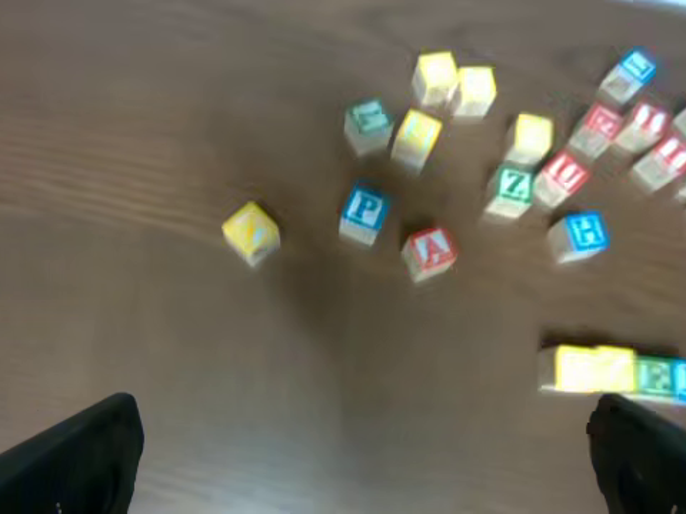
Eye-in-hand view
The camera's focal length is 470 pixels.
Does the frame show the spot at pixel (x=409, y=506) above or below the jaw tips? below
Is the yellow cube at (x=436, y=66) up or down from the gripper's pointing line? up
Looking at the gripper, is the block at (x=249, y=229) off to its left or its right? left
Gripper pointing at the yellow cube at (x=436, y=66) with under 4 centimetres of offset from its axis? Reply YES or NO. NO
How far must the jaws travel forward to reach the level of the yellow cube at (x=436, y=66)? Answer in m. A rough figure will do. approximately 0.36 metres
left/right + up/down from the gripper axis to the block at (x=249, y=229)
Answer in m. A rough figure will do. left by 0.08 metres and down by 0.06 metres
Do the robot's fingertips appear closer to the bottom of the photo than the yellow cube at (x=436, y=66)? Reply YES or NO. YES
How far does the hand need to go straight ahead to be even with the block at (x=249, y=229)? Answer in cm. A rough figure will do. approximately 24 centimetres
